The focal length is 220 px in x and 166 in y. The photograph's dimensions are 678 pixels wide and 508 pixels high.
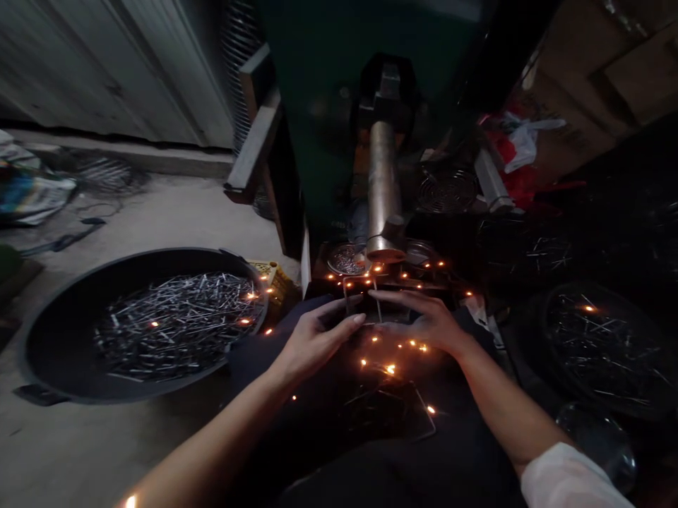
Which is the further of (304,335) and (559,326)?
(559,326)

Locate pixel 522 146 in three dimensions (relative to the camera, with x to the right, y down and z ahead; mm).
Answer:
(448, -350, 461)

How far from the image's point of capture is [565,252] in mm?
546

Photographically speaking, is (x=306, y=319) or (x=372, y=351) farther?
(x=372, y=351)

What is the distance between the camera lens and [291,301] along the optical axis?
1021 millimetres

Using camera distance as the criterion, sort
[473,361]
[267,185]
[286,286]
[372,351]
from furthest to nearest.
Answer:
[286,286], [267,185], [372,351], [473,361]

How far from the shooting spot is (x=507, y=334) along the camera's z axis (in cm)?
56.9

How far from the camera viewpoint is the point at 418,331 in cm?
28.1

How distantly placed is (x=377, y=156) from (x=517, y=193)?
67.5cm

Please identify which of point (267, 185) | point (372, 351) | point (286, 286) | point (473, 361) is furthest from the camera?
point (286, 286)

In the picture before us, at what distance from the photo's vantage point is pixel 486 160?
1.073ft

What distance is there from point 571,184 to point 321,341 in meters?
0.954

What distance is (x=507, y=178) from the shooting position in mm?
625

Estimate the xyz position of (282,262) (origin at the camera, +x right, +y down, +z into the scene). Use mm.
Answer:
(-255, 55, 1138)

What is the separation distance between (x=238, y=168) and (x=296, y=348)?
0.314m

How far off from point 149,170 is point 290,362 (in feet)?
5.056

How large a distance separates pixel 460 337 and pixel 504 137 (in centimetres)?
59.4

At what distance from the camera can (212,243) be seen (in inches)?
44.87

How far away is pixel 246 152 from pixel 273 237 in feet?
2.770

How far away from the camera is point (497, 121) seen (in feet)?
1.558

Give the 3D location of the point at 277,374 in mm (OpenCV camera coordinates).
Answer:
(-64, 172, 260)

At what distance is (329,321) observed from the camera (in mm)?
299

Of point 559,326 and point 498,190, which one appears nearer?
point 498,190
